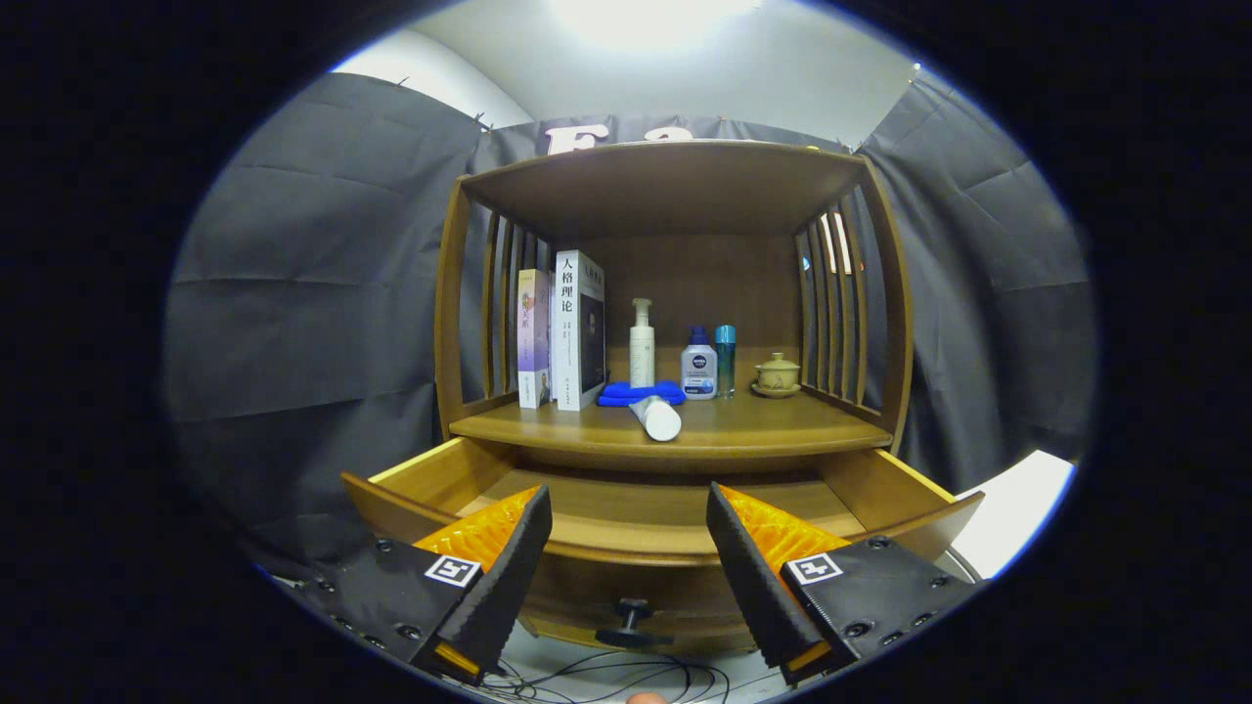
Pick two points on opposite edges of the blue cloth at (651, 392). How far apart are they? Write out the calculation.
True span: about 12.7 cm
Edges: (601, 394), (683, 392)
Span in pixels = sqrt((683 - 601)^2 + (394 - 392)^2) = 82 px
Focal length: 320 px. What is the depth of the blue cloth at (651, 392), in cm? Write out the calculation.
Depth = focal length * true span / span in pixels = 320 * 12.7 / 82 = 49.6 cm
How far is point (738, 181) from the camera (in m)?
0.372
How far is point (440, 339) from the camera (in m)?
0.343
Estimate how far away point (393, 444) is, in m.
0.693
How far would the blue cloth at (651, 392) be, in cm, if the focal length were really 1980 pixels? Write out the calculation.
Depth = focal length * true span / span in pixels = 1980 * 12.7 / 82 = 306.7 cm
